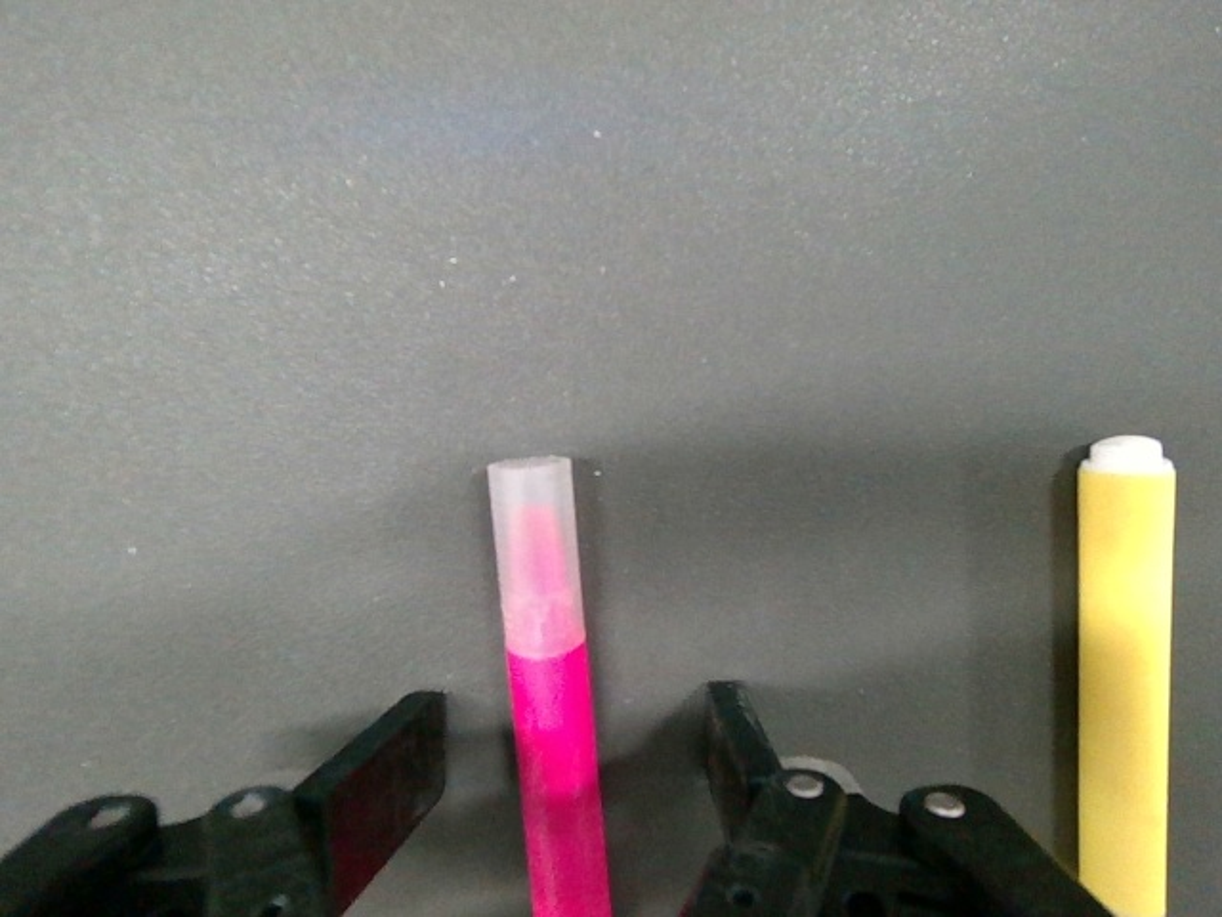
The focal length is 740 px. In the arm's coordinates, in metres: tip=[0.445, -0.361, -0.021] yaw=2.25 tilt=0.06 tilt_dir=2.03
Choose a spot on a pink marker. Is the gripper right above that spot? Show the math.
Pink marker: pixel (550, 709)
Spot straight below the gripper: (570, 746)
Gap right in the picture ≈ -0.003 m
Gap up in the picture ≈ 0.019 m
Picture right, in the arm's axes = (cos(yaw), sin(yaw)) = (cos(2.25), sin(2.25)) = (-0.628, 0.778)
Picture up, in the arm's axes = (-sin(yaw), cos(yaw)) = (-0.778, -0.628)
Move = gap right × picture right + gap up × picture up = -0.003 × (-0.628, 0.778) + 0.019 × (-0.778, -0.628) = (-0.013, -0.014) m
Target = tip + move = (0.445, -0.361) + (-0.013, -0.014) = (0.432, -0.375) m
Length of the move = √((-0.013)² + (-0.014)²) = 0.019 m
Lined up (within 0.02 m)? 0.019 < 0.02, so yes
